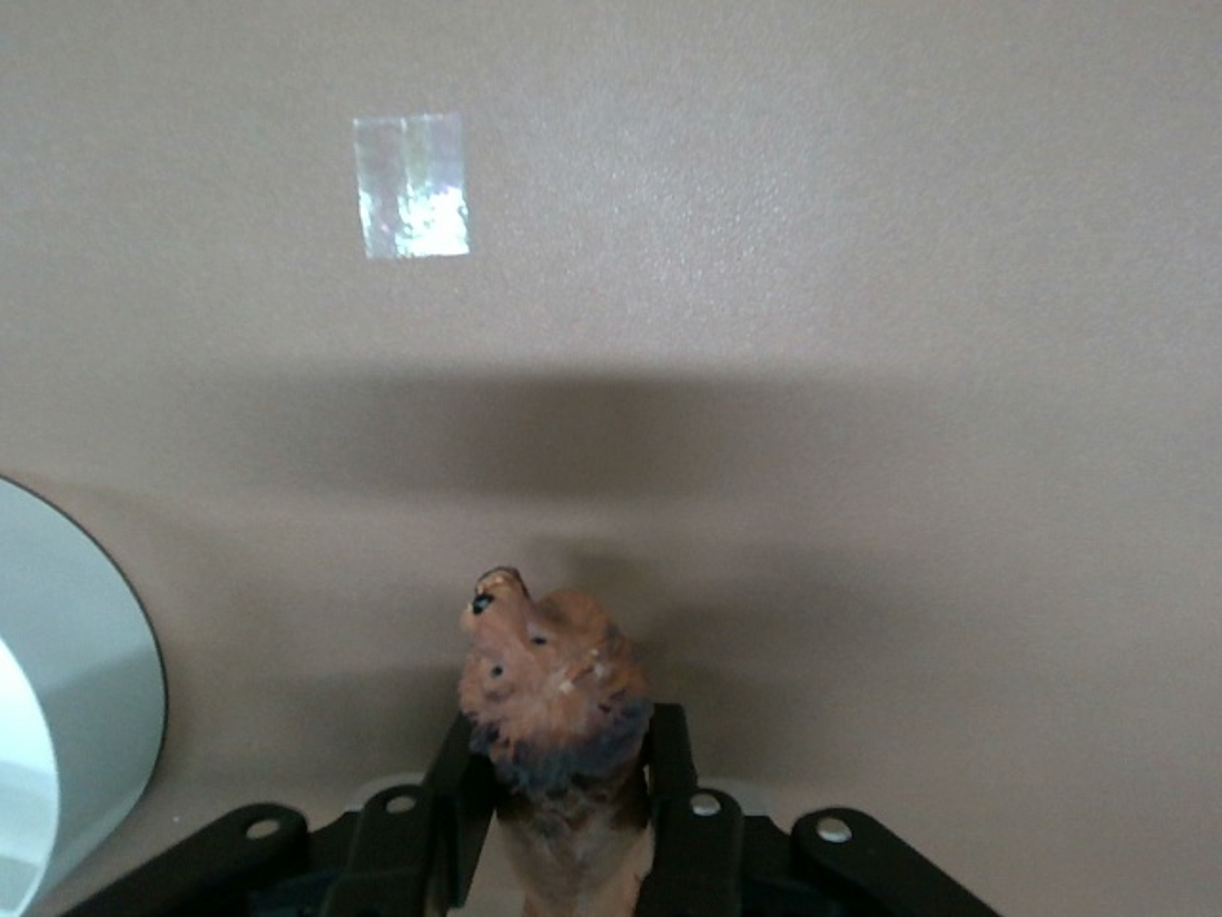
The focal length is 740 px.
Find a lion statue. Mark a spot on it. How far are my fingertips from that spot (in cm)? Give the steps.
Where the fingertips would meet: at (570, 746), depth ~ 16.4 cm
Lion statue: at (550, 717), depth ~ 14.0 cm
Ahead = object depth - fingertip depth = 14.0 - 16.4 = -2.4 cm
Right of the fingertips ~ -0.2 cm
Down from the fingertips ~ -1.5 cm
Distance = sqrt(ahead**2 + right**2 + down**2) = sqrt((-2.4)**2 + (-0.2)**2 + (-1.5)**2) = 2.8 cm
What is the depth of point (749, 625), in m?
0.182
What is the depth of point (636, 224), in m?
0.163
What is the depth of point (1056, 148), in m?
0.160
